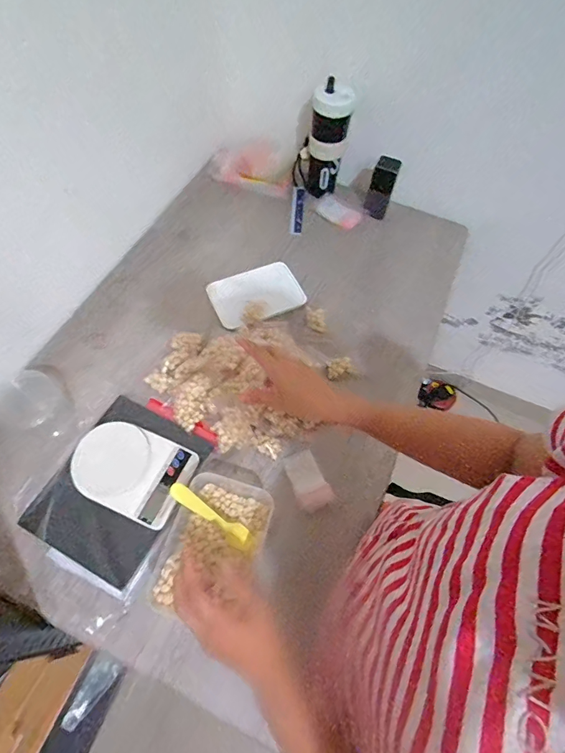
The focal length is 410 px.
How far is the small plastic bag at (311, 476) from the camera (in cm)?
68.9
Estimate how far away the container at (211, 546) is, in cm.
60.9
